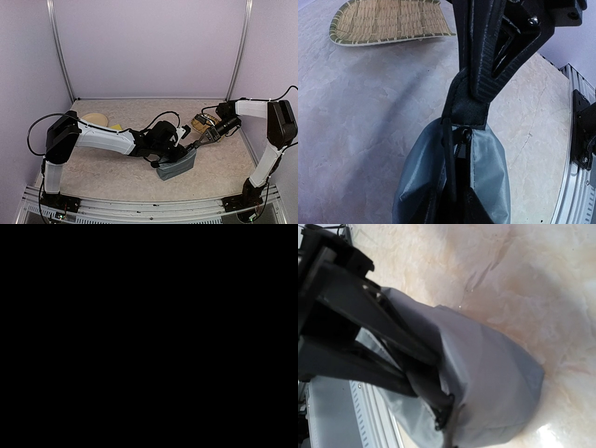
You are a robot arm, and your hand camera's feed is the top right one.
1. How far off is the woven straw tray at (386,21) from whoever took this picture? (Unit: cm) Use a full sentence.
Looking through the camera, the woven straw tray at (386,21) is about 26.6 cm away.
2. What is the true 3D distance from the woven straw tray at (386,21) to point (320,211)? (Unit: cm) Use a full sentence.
The straight-line distance between the woven straw tray at (386,21) and point (320,211) is 32.0 cm.
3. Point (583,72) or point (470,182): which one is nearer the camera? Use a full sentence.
Of point (583,72) and point (470,182), the one in front from the camera's view is point (470,182).
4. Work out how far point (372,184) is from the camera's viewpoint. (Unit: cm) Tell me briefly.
Judging by eye, point (372,184) is 15.5 cm from the camera.
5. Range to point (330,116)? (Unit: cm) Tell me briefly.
Point (330,116) is at a depth of 17.4 cm.
